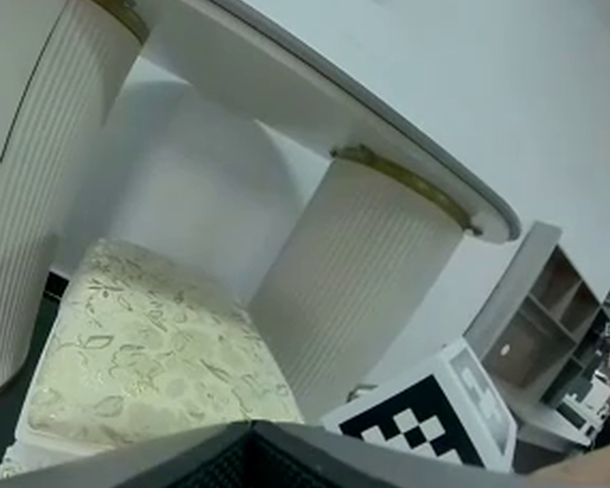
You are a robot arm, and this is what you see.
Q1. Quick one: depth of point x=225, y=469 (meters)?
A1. Around 0.081 m.

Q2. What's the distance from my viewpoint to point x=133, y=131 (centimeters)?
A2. Close to 57.0 cm.

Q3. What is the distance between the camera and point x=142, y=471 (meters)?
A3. Its depth is about 0.064 m.

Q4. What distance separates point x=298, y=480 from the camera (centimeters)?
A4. It's roughly 7.6 cm from the lens.

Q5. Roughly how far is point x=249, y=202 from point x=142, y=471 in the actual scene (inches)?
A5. About 25.7 in.

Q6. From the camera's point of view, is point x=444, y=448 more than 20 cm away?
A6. no

